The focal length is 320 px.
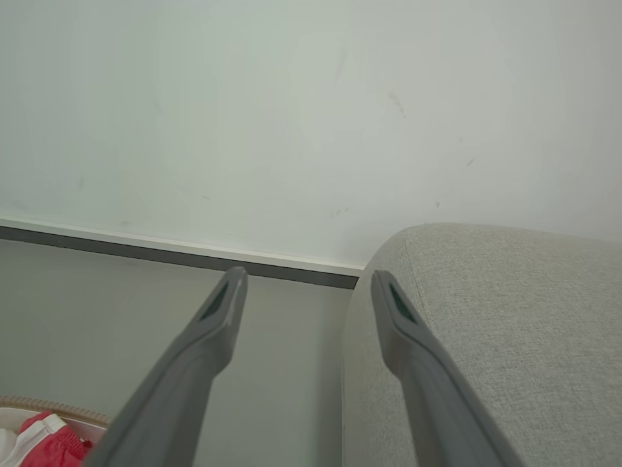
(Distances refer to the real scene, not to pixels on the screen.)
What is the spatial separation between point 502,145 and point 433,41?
0.722 ft

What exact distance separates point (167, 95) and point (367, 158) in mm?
384

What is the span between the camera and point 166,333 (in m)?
0.615

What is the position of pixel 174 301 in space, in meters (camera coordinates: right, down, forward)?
(-0.302, 0.151, 0.691)

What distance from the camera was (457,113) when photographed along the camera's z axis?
1.822ft

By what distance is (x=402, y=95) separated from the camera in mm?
551

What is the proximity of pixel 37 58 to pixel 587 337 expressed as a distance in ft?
2.900

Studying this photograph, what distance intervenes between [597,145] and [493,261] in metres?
0.443

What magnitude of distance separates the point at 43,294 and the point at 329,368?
2.076ft

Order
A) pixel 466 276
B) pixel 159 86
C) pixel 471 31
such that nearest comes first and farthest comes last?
pixel 466 276, pixel 471 31, pixel 159 86

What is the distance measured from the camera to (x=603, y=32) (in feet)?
1.541

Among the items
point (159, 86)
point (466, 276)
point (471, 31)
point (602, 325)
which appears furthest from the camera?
point (159, 86)

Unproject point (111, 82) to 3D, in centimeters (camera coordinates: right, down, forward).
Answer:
(-36.1, -27.4, 58.5)

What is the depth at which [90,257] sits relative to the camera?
2.561 feet

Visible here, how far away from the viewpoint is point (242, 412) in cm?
49.7

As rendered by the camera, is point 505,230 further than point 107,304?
No

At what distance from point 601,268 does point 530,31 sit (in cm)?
38.9

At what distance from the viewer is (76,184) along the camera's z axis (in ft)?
2.307

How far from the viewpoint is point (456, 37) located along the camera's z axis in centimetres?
50.0

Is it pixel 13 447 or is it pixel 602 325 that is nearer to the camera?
pixel 602 325

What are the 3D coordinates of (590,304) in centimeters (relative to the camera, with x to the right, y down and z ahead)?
(24.2, 6.1, 25.8)

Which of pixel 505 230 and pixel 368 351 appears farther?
pixel 505 230

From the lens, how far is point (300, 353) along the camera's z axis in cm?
60.9
